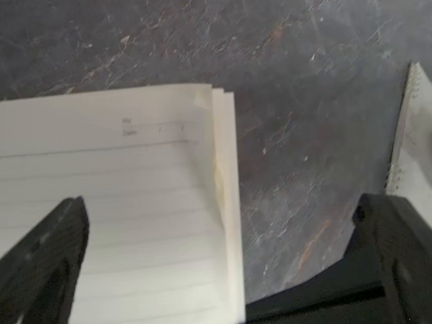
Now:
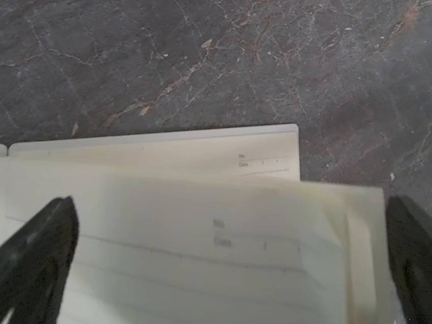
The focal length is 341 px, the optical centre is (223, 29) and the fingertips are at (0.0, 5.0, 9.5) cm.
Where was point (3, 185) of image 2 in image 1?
out of view
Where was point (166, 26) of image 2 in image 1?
[91, 22]
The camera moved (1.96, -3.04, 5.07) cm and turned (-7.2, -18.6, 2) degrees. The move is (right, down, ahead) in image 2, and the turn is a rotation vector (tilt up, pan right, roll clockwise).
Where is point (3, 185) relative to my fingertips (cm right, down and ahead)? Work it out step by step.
Same point in image 1: out of view, so can't triangulate
Estimated depth ≈ 14.7 cm
Right of the camera ≈ -9.5 cm
Down from the camera ≈ 6.3 cm
From the fingertips = (right, down, depth) - fingertips = (-9.5, 6.3, 14.7) - (0.0, 5.0, 9.5) = (-9.5, 1.3, 5.2) cm
Is that point where the fingertips would close? no
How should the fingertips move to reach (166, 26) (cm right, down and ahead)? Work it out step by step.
Same point in image 1: (91, 22)
Lens distortion: small
Corrected for the turn = (91, 22) rotated by (7.2, 18.6, -2) degrees = (206, -17)
Parallax in y = -17 - 26 = -43 px
Pixels from centre = -17 - 29 = -46 px
Depth = (focal length × move down - pixels from centre × move ahead) / parallax = (341 × (-3.04) - (-46) × 5.07) / (-43) = (-1036.64 - (-233.22)) / (-43) = -803.42 / (-43) = 18.7 cm
Right of the camera = (x - centre x) × depth / focal length = (166 - 223) × 18.7 / 341 = -3.1 cm
Down from the camera = (y - centre y) × depth / focal length = (26 - 29) × 18.7 / 341 = -0.2 cm
From the fingertips = (right, down, depth) - fingertips = (-3.1, -0.2, 18.7) - (0.0, 5.0, 9.5) = (-3.1, -5.2, 9.2) cm
Is that point where the fingertips would close? no
